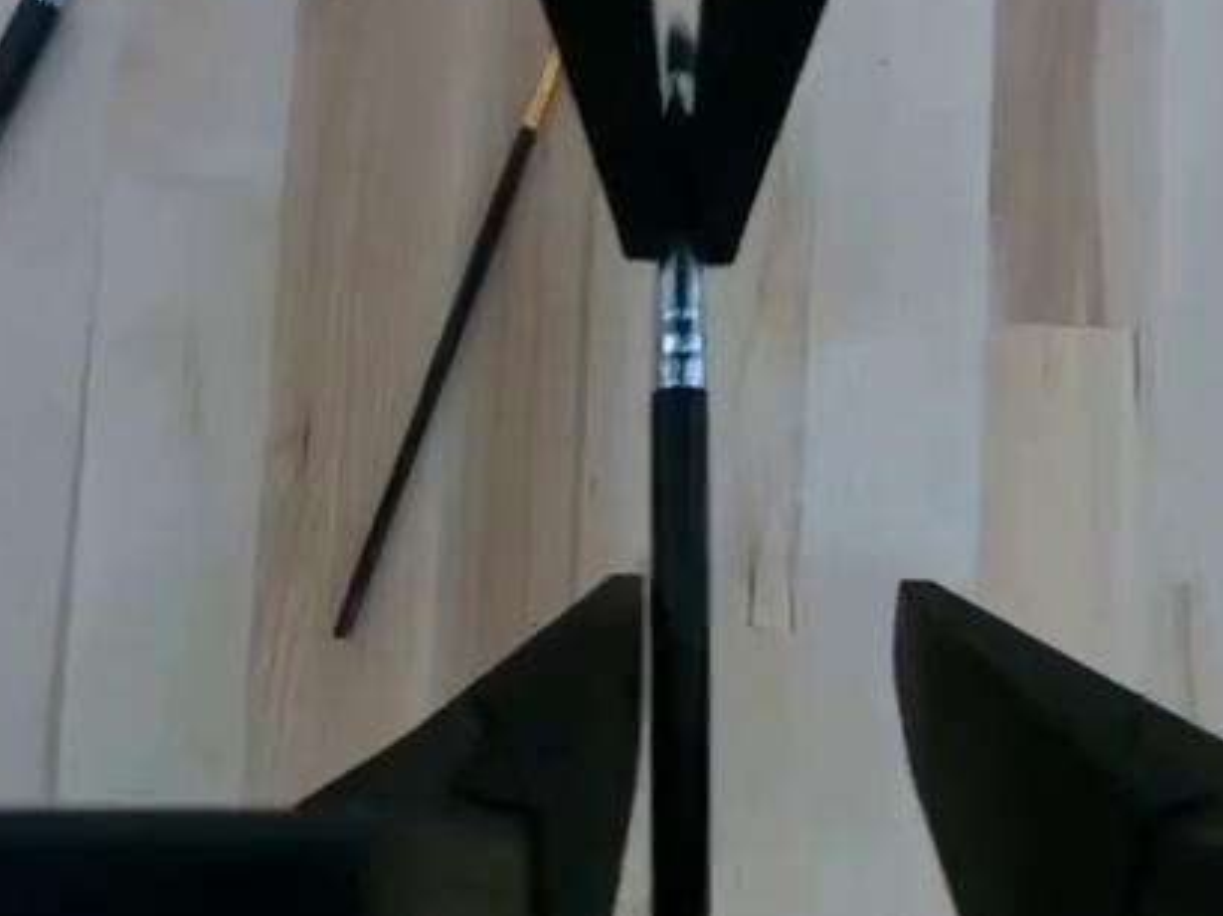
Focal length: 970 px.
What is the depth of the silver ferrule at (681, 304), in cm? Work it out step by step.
Real size ≈ 1.5 cm
Opposite edges: (681, 249), (681, 386)
Size in pixels = 386 − 249 = 137 px
Depth = focal length × real size ÷ size in pixels = 970 × 1.5 ÷ 137 = 10.6 cm
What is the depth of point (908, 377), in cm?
24.0
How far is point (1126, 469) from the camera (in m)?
0.240
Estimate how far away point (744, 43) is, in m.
0.091
